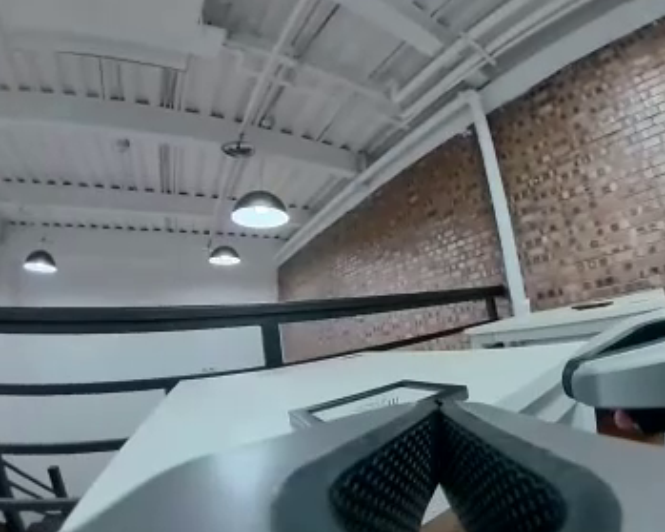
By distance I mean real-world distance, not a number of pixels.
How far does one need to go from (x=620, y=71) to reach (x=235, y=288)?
6536 millimetres

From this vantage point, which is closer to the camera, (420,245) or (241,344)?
(420,245)

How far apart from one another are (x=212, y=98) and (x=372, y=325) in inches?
114.93

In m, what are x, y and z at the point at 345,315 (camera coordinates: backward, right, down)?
(-1.261, 0.052, 0.214)

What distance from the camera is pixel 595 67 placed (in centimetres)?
118.4

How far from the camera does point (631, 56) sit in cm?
94.1

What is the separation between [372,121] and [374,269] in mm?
1749

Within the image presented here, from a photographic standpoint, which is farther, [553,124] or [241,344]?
[241,344]

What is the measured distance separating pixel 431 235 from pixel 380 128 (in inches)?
61.47

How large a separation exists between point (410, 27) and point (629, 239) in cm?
205.8

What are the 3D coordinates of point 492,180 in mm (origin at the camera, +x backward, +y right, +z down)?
(-1814, 1125, -646)

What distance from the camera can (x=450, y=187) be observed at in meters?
2.457

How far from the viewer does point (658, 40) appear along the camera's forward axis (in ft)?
2.462

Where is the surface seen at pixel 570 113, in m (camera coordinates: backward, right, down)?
(-1.386, 1.560, -1.113)

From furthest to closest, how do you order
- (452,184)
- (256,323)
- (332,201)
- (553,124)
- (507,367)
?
(332,201), (452,184), (553,124), (256,323), (507,367)

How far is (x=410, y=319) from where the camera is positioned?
279.5cm

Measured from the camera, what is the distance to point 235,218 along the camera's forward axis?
2.777m

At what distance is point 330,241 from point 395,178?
1.605 m

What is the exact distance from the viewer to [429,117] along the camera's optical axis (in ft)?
8.554

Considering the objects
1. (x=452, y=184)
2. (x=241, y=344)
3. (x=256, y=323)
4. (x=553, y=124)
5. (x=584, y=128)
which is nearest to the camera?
(x=256, y=323)

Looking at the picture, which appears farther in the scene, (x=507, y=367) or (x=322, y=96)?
(x=322, y=96)

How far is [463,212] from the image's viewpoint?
2.302 metres

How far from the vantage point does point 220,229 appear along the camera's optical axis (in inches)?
230.81
